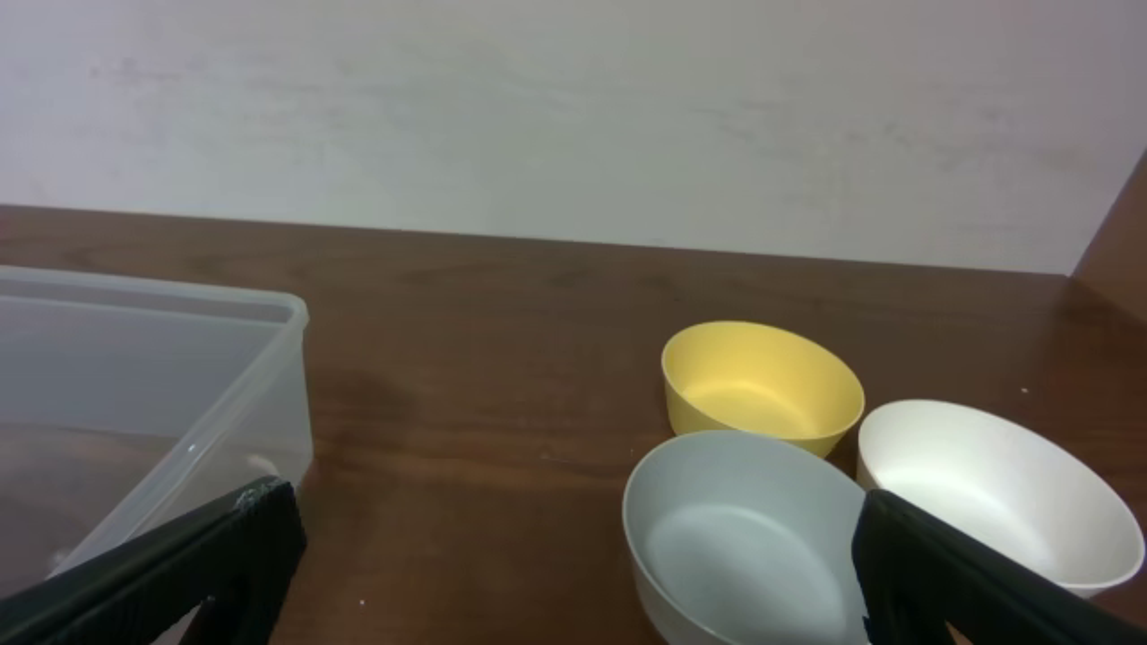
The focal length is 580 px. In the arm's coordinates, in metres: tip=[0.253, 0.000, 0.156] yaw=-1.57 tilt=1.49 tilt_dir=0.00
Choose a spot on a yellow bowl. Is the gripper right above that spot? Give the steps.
Yellow bowl: at (755, 378)
Where the gripper would land: below the picture
Gap right in the picture ~ 0.134 m
Gap up in the picture ~ 0.275 m
Picture right, in the arm's axes = (cos(yaw), sin(yaw)) = (cos(-1.57), sin(-1.57)) = (0.001, -1.000)
Picture up, in the arm's axes = (-sin(yaw), cos(yaw)) = (1.000, 0.001)
Move = gap right * picture right + gap up * picture up = 0.134 * (0.001, -1.000) + 0.275 * (1.000, 0.001) = (0.275, -0.134) m
Target = tip + move = (0.253, 0.000) + (0.275, -0.134) = (0.528, -0.134) m
Length of the move = sqrt(0.275**2 + (-0.134)**2) = 0.306 m
Lined up (within 0.02 m)? 0.306 >= 0.02, so no
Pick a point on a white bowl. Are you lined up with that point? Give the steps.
White bowl: at (950, 455)
Where the gripper would land: below the picture
Gap right in the picture ~ 0.226 m
Gap up in the picture ~ 0.192 m
Picture right, in the arm's axes = (cos(yaw), sin(yaw)) = (cos(-1.57), sin(-1.57)) = (0.001, -1.000)
Picture up, in the arm's axes = (-sin(yaw), cos(yaw)) = (1.000, 0.001)
Move = gap right * picture right + gap up * picture up = 0.226 * (0.001, -1.000) + 0.192 * (1.000, 0.001) = (0.192, -0.226) m
Target = tip + move = (0.253, 0.000) + (0.192, -0.226) = (0.445, -0.226) m
Length of the move = sqrt(0.192**2 + (-0.226)**2) = 0.297 m
Lined up (within 0.02 m)? 0.297 >= 0.02, so no
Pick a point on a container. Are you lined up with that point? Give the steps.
Container: at (153, 387)
Where the gripper would land: below the picture
Gap right in the picture ~ -0.225 m
Gap up in the picture ~ 0.189 m
Picture right, in the arm's axes = (cos(yaw), sin(yaw)) = (cos(-1.57), sin(-1.57)) = (0.001, -1.000)
Picture up, in the arm's axes = (-sin(yaw), cos(yaw)) = (1.000, 0.001)
Move = gap right * picture right + gap up * picture up = -0.225 * (0.001, -1.000) + 0.189 * (1.000, 0.001) = (0.189, 0.225) m
Target = tip + move = (0.253, 0.000) + (0.189, 0.225) = (0.442, 0.225) m
Length of the move = sqrt(0.189**2 + 0.225**2) = 0.294 m
Lined up (within 0.02 m)? 0.294 >= 0.02, so no
